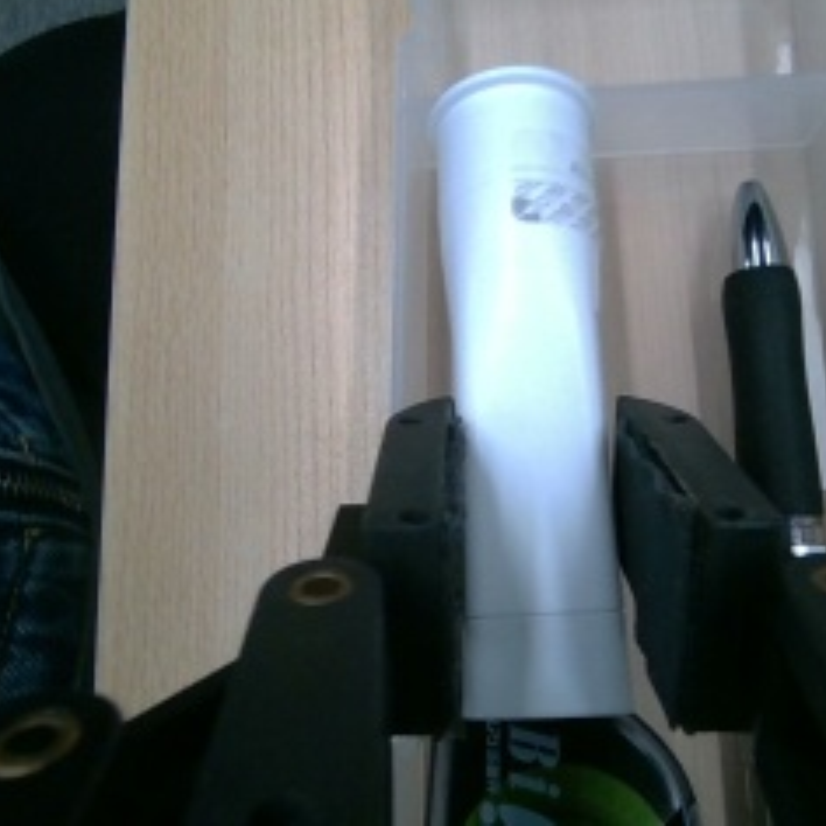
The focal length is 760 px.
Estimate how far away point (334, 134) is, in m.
0.139
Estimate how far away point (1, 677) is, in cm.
16.3
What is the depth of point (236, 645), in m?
0.124
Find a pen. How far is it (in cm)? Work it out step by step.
Position in the image: (764, 299)
Edges: (734, 373), (803, 366)
Span in pixels = √((803 − 734)² + (373 − 366)²) = 69 px
Real span ≈ 1.0 cm
Distance = focal length × real span ÷ span in pixels = 760 × 1.0 ÷ 69 = 11.0 cm
